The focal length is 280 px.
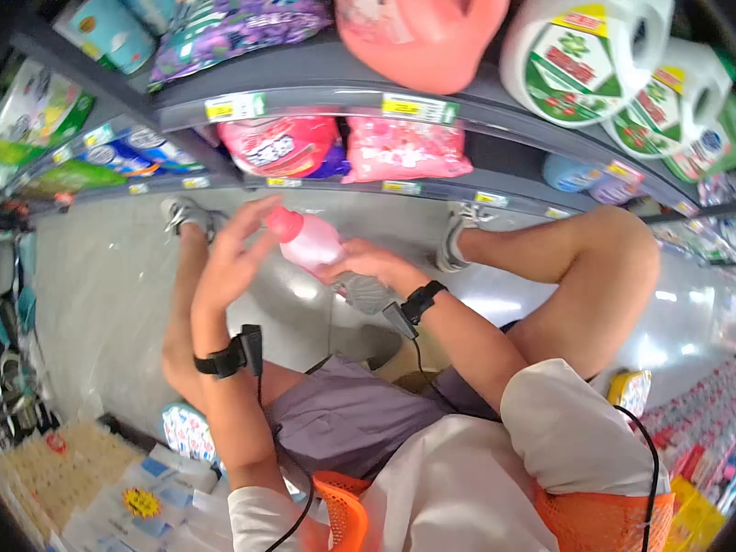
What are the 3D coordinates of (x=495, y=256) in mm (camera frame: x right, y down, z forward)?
(253, -39, 522)

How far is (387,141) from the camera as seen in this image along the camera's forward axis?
0.55 meters

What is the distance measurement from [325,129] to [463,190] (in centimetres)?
37.6

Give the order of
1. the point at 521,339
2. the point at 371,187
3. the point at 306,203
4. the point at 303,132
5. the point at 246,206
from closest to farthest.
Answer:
the point at 246,206
the point at 521,339
the point at 303,132
the point at 371,187
the point at 306,203

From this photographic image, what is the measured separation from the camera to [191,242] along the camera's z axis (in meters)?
0.60

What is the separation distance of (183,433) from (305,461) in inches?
24.88

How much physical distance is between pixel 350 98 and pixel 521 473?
0.49 m

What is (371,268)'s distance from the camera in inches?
18.59

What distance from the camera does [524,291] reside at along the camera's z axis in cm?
77.1

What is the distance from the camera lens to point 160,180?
65.3cm

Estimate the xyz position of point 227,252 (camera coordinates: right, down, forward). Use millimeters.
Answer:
(-164, -28, 302)

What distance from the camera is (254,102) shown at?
11.90 inches

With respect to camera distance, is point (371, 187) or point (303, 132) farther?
point (371, 187)

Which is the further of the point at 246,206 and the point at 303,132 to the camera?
the point at 303,132

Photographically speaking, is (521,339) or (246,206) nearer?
(246,206)

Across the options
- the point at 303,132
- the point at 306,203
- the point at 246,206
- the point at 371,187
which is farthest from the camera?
the point at 306,203

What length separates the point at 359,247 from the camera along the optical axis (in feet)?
1.63

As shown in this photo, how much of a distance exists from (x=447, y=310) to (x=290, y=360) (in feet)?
1.75

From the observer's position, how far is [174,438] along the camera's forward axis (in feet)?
2.13

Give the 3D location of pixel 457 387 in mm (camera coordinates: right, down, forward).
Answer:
(168, 209, 483)

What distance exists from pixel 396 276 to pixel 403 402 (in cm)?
21.0

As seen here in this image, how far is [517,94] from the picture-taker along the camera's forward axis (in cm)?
27.5

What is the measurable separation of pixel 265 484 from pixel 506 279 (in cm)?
77.1
